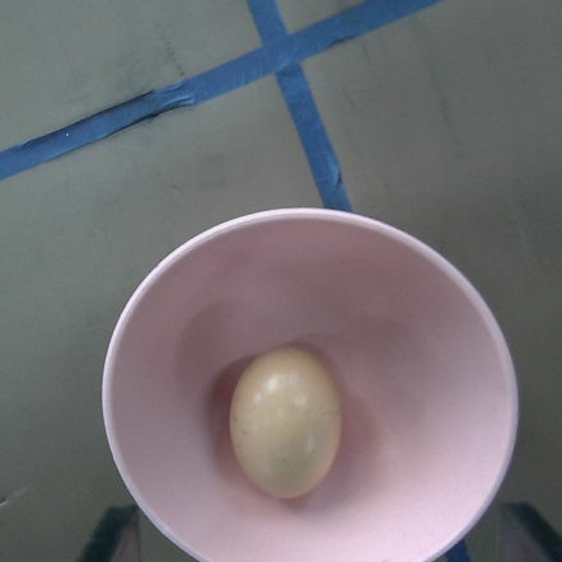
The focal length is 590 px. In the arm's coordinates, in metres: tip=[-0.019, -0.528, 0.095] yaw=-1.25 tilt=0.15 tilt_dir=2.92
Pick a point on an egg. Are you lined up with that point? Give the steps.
Egg: pixel (286, 410)
Spot straight below the gripper: (314, 430)
Gap right in the image ~ -0.010 m
Gap up in the image ~ 0.007 m
Image right, in the arm's axes = (cos(yaw), sin(yaw)) = (cos(-1.25), sin(-1.25)) = (0.315, -0.949)
Image up, in the arm's axes = (-sin(yaw), cos(yaw)) = (0.949, 0.315)
Move = gap right * image right + gap up * image up = -0.010 * (0.315, -0.949) + 0.007 * (0.949, 0.315) = (0.003, 0.012) m
Target = tip + move = (-0.019, -0.528) + (0.003, 0.012) = (-0.016, -0.516) m
Length of the move = sqrt(0.003**2 + 0.012**2) = 0.012 m
Lined up (within 0.02 m)? 0.012 < 0.02, so yes
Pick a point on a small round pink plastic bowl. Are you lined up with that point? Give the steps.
Small round pink plastic bowl: pixel (337, 285)
Spot straight below the gripper: (314, 430)
Gap right in the image ~ 0.009 m
Gap up in the image ~ 0.049 m
Image right, in the arm's axes = (cos(yaw), sin(yaw)) = (cos(-1.25), sin(-1.25)) = (0.315, -0.949)
Image up, in the arm's axes = (-sin(yaw), cos(yaw)) = (0.949, 0.315)
Move = gap right * image right + gap up * image up = 0.009 * (0.315, -0.949) + 0.049 * (0.949, 0.315) = (0.049, 0.007) m
Target = tip + move = (-0.019, -0.528) + (0.049, 0.007) = (0.030, -0.521) m
Length of the move = sqrt(0.049**2 + 0.007**2) = 0.049 m
Lined up (within 0.02 m)? 0.049 >= 0.02, so no
